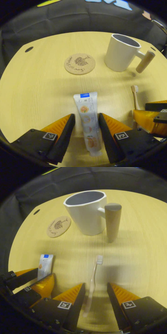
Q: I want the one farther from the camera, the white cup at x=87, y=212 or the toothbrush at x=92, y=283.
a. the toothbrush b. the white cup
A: a. the toothbrush
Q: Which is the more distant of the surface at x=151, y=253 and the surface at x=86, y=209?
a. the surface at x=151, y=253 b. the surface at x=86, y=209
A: a. the surface at x=151, y=253
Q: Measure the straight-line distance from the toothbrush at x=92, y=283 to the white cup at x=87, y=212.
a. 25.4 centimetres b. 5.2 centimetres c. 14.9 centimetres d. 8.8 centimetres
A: c. 14.9 centimetres
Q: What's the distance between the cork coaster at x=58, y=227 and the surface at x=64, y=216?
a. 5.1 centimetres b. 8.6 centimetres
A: a. 5.1 centimetres
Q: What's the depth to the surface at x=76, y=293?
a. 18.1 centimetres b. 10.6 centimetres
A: b. 10.6 centimetres
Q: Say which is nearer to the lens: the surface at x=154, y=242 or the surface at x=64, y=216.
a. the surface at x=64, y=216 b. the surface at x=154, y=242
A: b. the surface at x=154, y=242
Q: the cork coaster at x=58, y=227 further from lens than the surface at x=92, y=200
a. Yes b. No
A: a. Yes
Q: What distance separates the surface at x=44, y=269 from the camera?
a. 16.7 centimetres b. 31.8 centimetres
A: a. 16.7 centimetres
